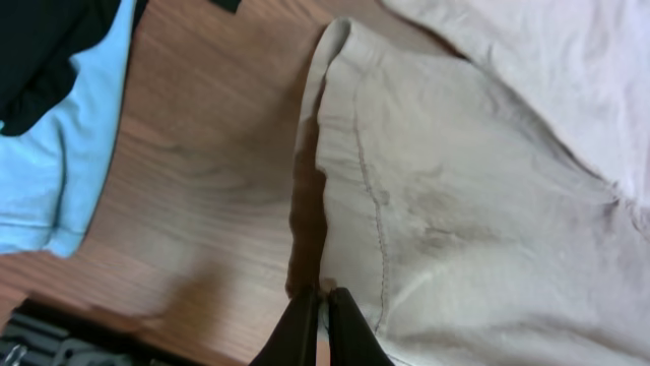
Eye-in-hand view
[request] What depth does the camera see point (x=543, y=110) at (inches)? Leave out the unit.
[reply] 12.2
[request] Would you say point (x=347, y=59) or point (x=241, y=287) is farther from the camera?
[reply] point (x=241, y=287)
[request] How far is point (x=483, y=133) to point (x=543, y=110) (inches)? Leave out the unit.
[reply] 2.4
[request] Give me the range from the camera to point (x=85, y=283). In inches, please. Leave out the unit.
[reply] 12.3
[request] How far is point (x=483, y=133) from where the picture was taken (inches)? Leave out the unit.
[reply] 12.3
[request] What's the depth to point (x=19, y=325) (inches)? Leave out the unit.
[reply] 11.8
